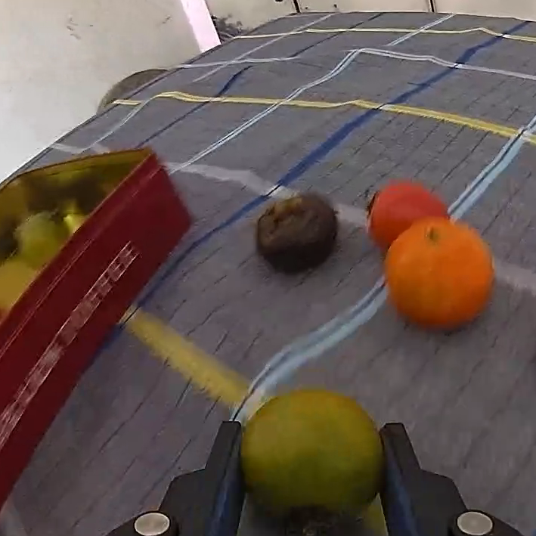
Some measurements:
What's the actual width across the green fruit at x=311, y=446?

3.4 centimetres

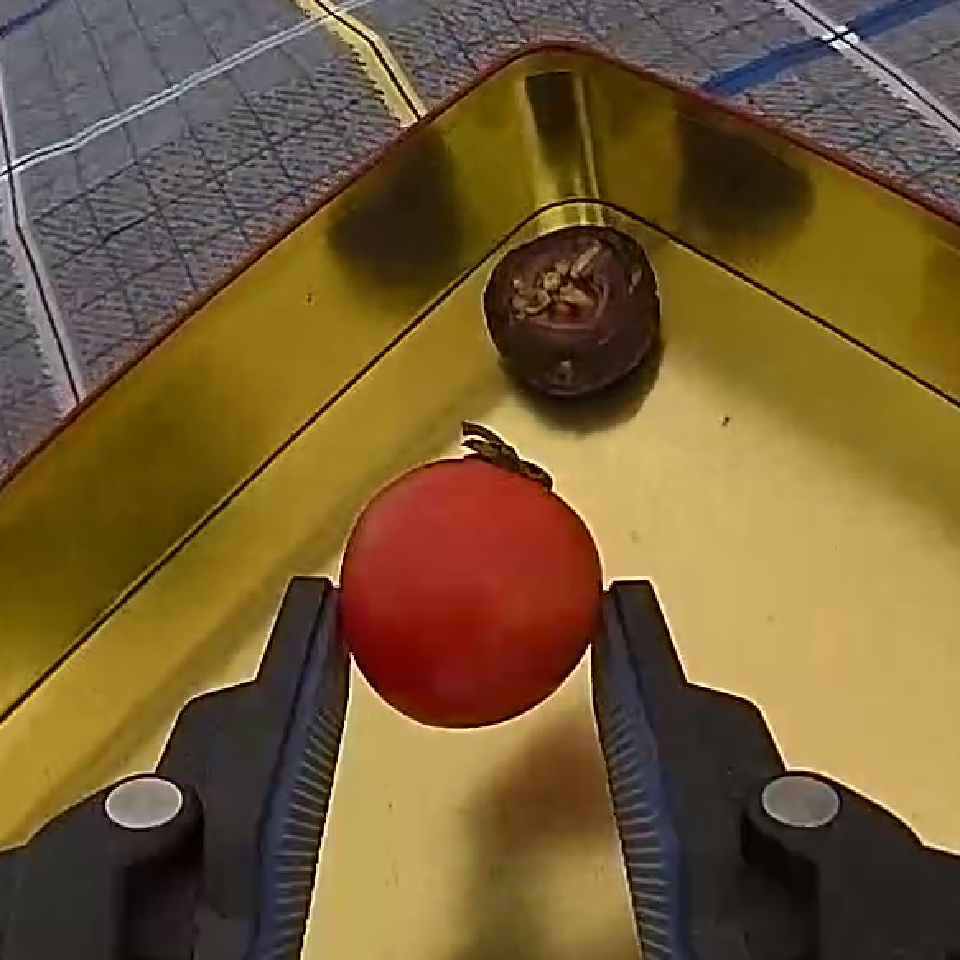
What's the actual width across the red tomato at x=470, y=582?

3.0 centimetres

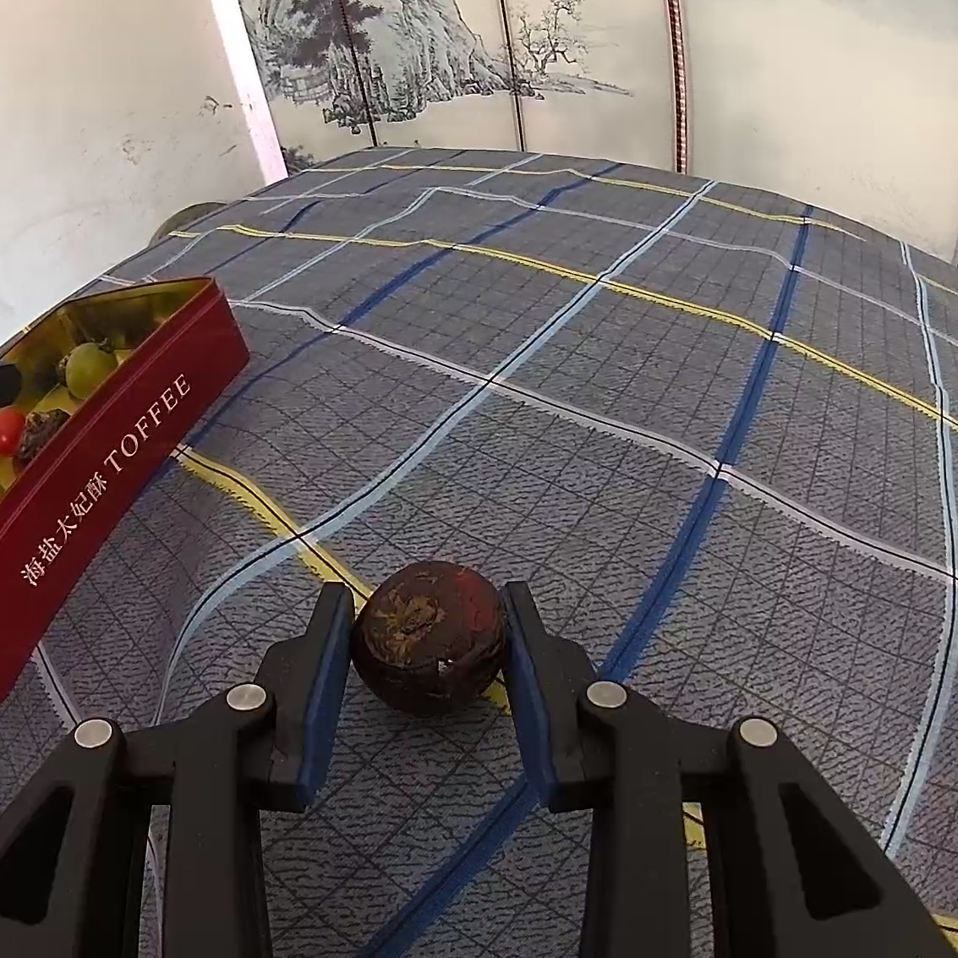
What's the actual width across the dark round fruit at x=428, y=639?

3.3 centimetres

